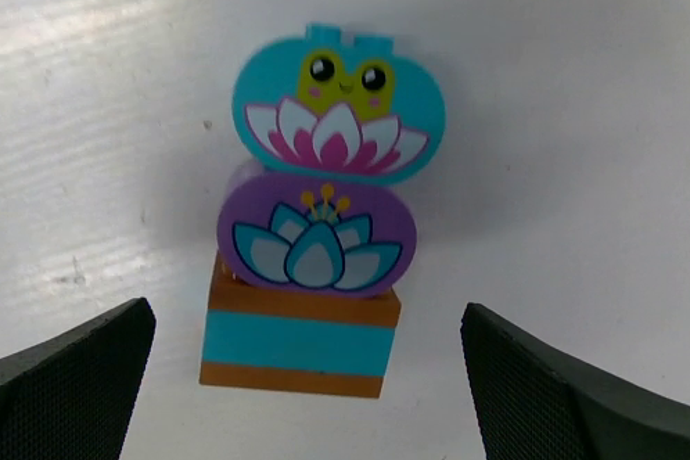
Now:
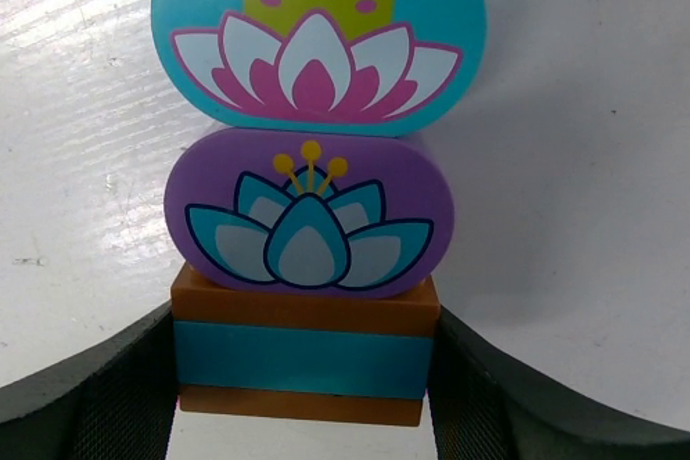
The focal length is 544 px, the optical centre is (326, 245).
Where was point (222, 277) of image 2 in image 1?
[248, 280]
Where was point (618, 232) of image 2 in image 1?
[514, 250]
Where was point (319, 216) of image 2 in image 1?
[327, 236]
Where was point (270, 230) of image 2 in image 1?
[291, 244]
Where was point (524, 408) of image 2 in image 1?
on the gripper
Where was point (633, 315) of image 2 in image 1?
[528, 311]
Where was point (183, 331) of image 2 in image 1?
moved
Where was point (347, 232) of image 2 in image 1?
[344, 248]
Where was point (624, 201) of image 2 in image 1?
[516, 228]
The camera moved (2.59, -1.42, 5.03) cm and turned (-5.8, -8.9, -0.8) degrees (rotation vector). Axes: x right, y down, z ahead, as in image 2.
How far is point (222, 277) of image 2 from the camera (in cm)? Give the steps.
In image 1: (248, 280)
Lens distortion: small
With the camera's turn undone = (248, 280) rotated by (5.8, 8.9, 0.8) degrees = (333, 224)
Parallax in x = 333 − 222 = 111 px
Pixels from centre = 333 − 326 = 7 px
Depth = (focal length × move right − pixels from centre × move ahead) ÷ parallax = (544 × 2.59 − 7 × 5.03) ÷ 111 = (1408.96 − 35.21) ÷ 111 = 1373.75 ÷ 111 = 12.4 cm
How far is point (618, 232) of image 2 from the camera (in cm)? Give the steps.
In image 1: (514, 250)
Lens distortion: small
With the camera's turn undone = (514, 250) rotated by (5.8, 8.9, 0.8) degrees = (616, 197)
Parallax in y = 197 − 232 = -35 px
Pixels from centre = 197 − 245 = -48 px
Depth = (focal length × move down − pixels from centre × move ahead) ÷ parallax = (544 × (-1.42) − (-48) × 5.03) ÷ (-35) = (-772.48 − (-241.44)) ÷ (-35) = -531.04 ÷ (-35) = 15.2 cm
